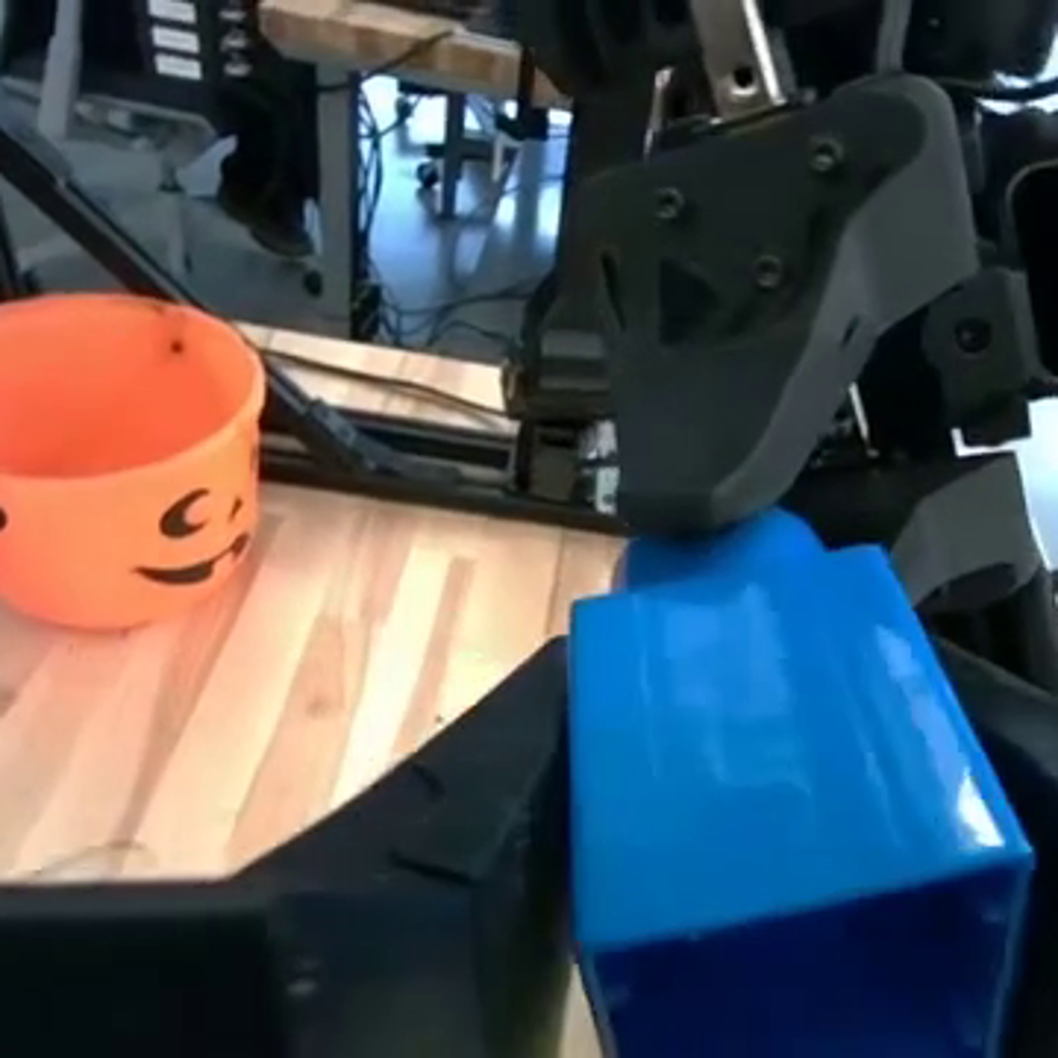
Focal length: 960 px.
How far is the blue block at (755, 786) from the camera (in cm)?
7.5
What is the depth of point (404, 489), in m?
0.673
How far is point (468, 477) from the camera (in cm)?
69.2
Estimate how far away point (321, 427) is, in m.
0.638
